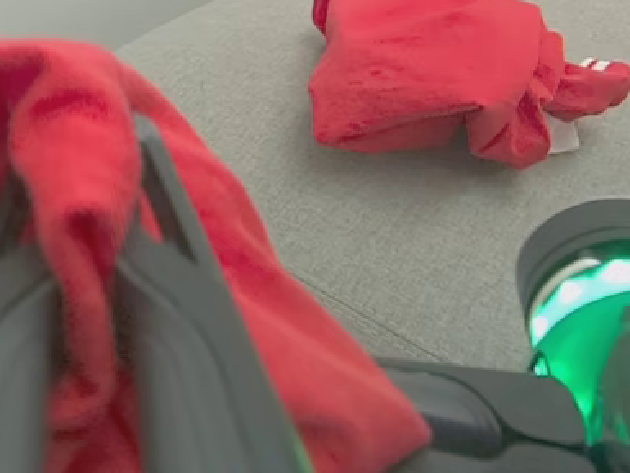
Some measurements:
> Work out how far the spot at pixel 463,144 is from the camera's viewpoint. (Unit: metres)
0.530 m.
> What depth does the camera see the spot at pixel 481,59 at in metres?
0.459 m.
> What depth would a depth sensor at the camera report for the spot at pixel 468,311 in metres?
0.449 m.
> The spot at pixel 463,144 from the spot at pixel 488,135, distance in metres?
0.060 m.
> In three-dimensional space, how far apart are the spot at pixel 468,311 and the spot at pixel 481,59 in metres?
0.134 m.
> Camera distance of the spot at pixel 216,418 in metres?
0.066 m.
